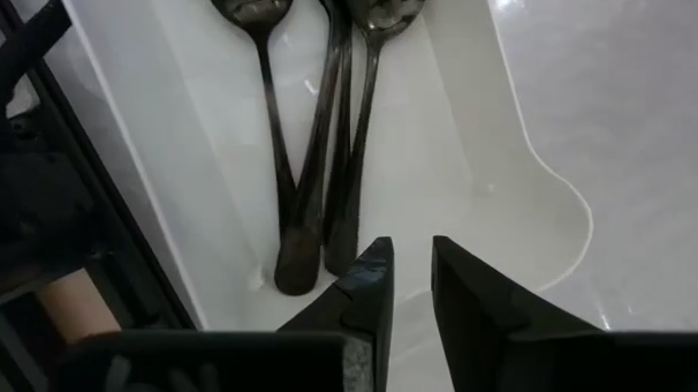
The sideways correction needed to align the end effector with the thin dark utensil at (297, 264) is 48 millimeters left.
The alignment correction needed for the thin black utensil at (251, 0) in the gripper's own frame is 66 millimeters left and 79 millimeters up.
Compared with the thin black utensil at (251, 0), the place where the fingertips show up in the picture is lower.
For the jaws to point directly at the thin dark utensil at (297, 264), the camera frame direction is down.
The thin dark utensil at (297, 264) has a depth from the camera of 188 millimeters.
